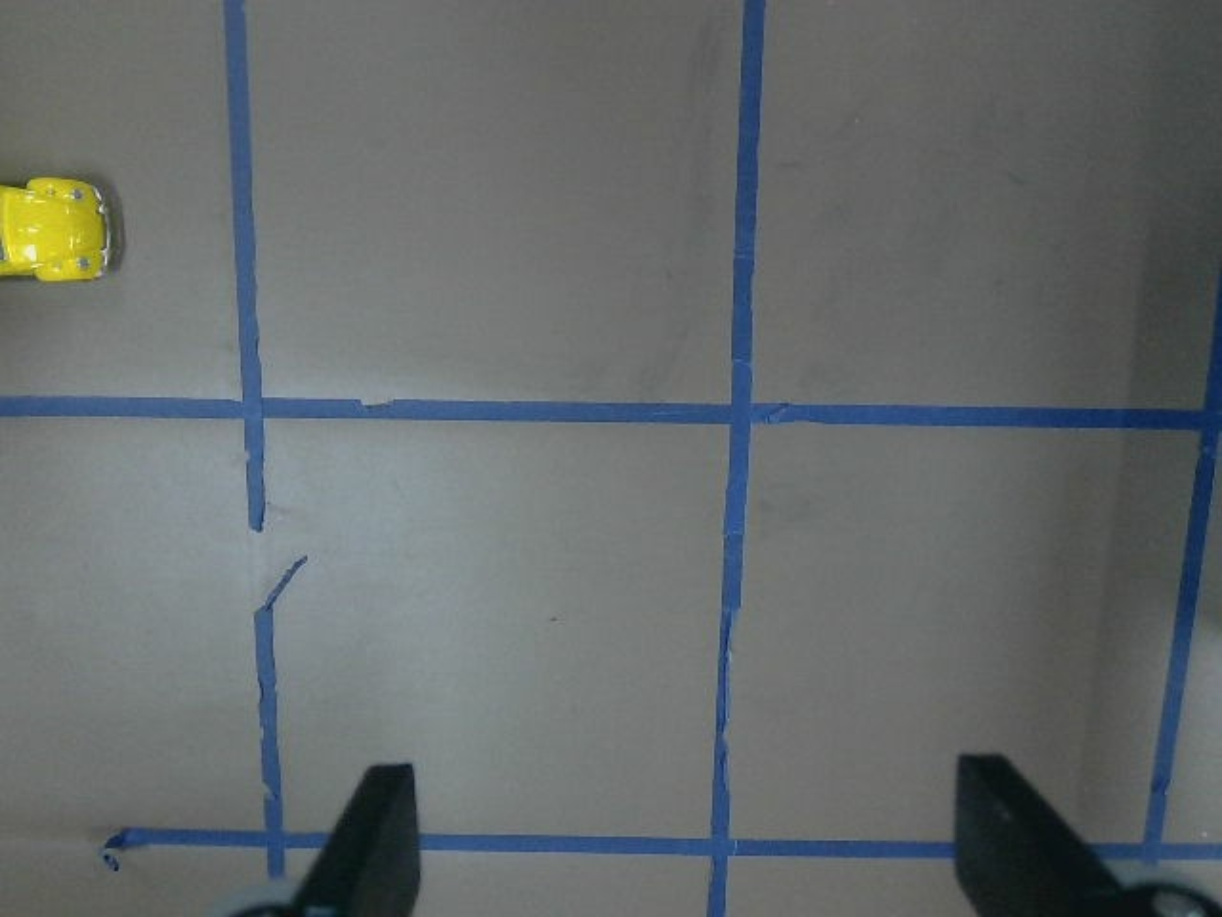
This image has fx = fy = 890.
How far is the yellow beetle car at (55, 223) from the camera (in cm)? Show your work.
Actual size ≈ 4.7 cm
Opposite edges: (55, 178), (55, 279)
Apparent size = 279 − 178 = 101 px
Depth = focal length × actual size / apparent size = 890 × 4.7 / 101 = 41.4 cm
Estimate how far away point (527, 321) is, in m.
0.44
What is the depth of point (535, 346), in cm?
44.5
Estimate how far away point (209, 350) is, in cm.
44.6
